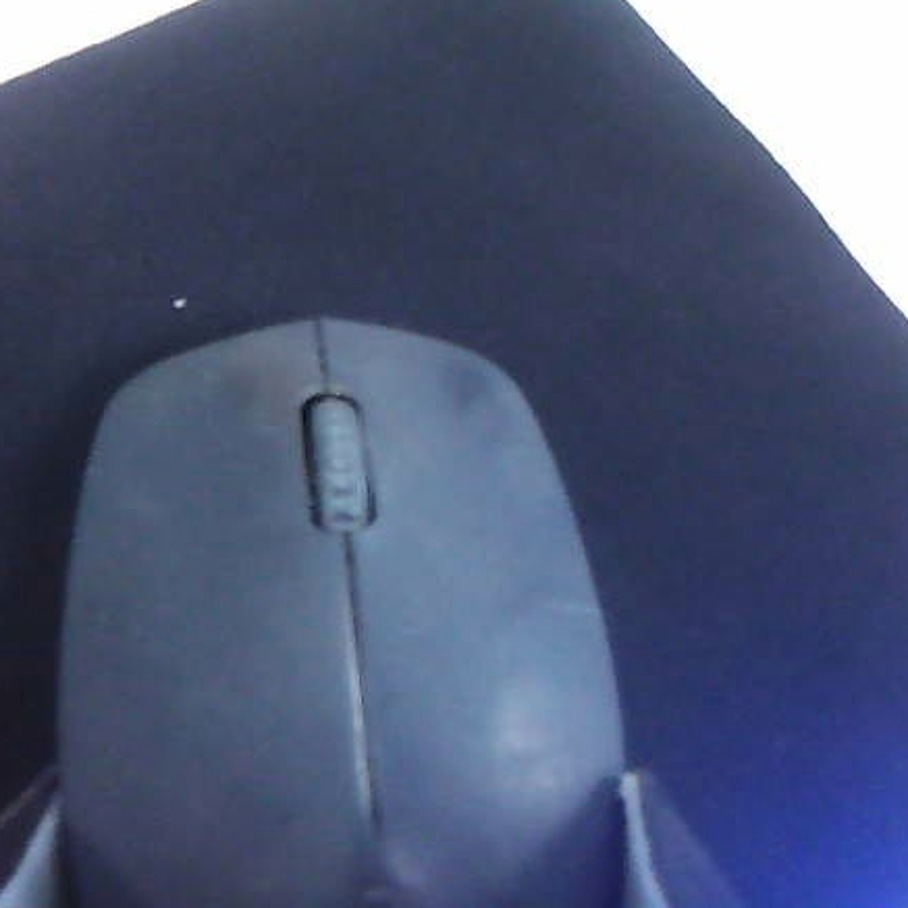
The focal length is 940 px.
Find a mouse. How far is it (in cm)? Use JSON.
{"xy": [339, 695], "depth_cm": 8.9}
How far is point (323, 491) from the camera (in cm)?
10.0
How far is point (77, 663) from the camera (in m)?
0.10
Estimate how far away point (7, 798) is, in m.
0.11
